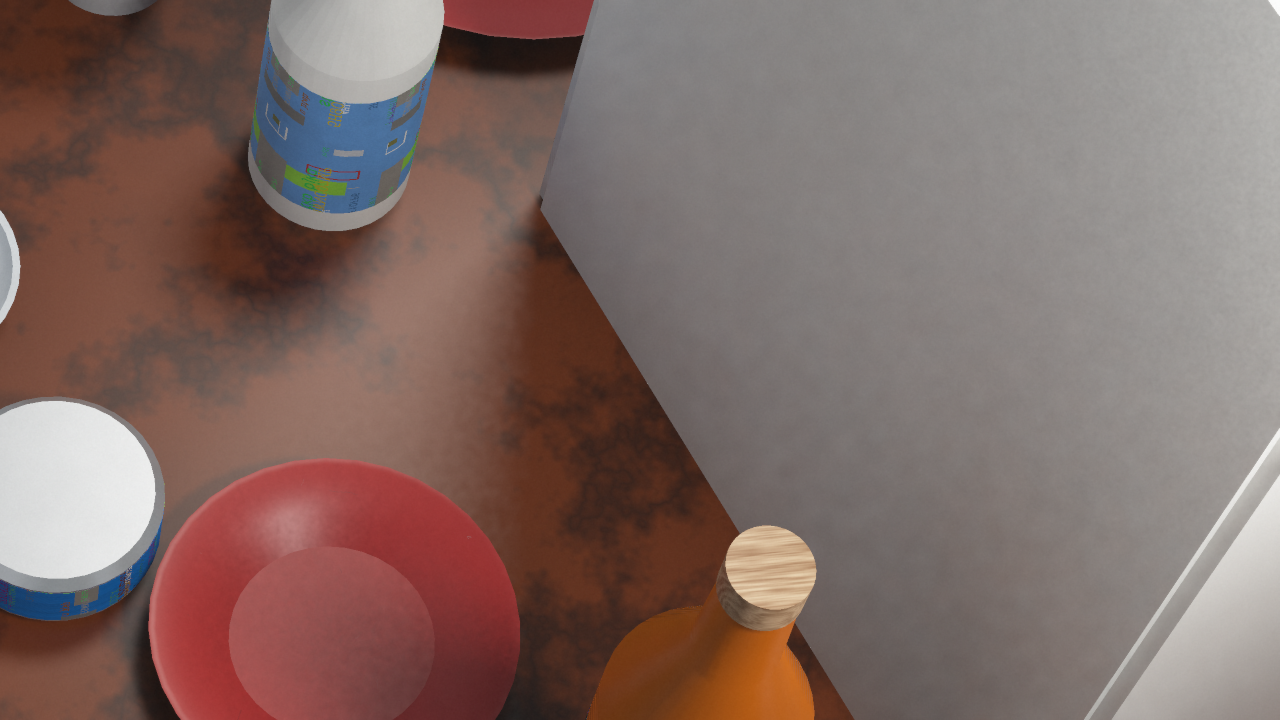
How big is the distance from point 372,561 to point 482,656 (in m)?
0.062

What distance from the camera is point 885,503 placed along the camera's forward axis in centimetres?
151.1

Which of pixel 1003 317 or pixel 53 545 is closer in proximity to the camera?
pixel 1003 317

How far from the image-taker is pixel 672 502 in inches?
65.03

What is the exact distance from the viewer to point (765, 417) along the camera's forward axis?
158.0 centimetres

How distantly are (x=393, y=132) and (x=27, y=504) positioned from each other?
212 millimetres

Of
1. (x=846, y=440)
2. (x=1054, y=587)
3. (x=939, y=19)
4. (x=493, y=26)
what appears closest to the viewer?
(x=939, y=19)

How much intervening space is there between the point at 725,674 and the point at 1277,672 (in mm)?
261

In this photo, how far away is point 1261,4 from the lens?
114.9 cm

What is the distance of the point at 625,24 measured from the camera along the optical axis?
1551 millimetres

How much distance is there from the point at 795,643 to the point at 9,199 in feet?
1.221

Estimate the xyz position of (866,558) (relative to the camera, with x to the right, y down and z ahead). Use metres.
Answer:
(0.087, 0.076, 1.547)

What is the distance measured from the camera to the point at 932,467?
4.799 feet

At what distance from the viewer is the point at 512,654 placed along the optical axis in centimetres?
158.8

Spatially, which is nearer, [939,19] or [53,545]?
[939,19]

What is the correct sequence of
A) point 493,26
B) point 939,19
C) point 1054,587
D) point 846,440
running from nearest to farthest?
point 939,19 → point 1054,587 → point 846,440 → point 493,26

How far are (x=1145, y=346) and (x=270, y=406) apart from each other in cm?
47.3

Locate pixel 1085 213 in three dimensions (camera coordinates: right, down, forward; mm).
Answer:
(142, -47, 1288)

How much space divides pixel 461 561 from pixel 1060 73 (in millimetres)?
432

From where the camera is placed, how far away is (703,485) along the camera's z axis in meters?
1.658

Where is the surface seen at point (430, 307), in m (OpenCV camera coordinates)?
(-0.087, -0.022, 1.676)

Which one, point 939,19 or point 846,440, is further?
point 846,440

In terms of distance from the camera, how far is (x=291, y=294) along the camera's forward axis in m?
1.668
